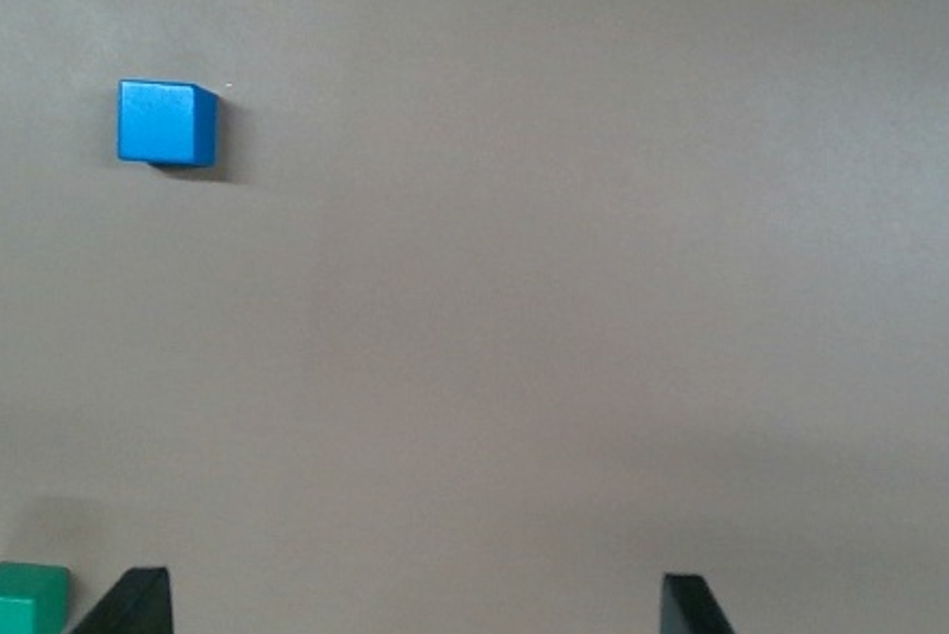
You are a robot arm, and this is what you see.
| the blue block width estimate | 6.3cm |
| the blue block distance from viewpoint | 52.1cm |
